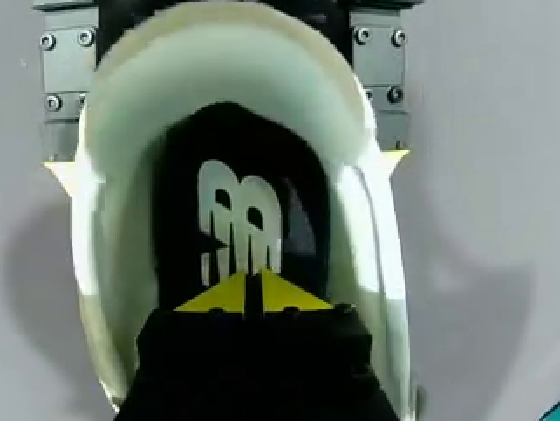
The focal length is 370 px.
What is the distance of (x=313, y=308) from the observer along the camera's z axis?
95 mm

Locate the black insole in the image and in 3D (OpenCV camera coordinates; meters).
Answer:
[238,198], at (-0.014, -0.004, 0.121)

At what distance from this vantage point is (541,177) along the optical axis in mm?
190

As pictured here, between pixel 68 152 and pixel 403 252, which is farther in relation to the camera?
pixel 403 252

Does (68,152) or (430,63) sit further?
(430,63)

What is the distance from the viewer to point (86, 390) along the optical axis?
16.8 cm

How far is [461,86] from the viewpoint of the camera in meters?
0.171

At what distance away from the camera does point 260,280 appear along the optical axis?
11.1cm

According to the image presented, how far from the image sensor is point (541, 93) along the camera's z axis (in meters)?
0.182

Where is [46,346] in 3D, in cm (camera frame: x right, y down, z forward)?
(-12.1, 8.0, 16.1)

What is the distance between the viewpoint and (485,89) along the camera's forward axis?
0.571 feet

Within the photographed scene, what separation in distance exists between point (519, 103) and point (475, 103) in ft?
0.120

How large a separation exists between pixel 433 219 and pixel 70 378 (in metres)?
0.211

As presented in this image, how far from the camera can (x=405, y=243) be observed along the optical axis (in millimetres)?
179

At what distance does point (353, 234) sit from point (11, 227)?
16.2 centimetres

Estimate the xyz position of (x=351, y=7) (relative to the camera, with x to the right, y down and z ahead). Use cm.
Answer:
(2.5, -6.6, 10.9)

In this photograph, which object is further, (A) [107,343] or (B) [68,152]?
(B) [68,152]

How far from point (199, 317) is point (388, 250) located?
0.160 feet
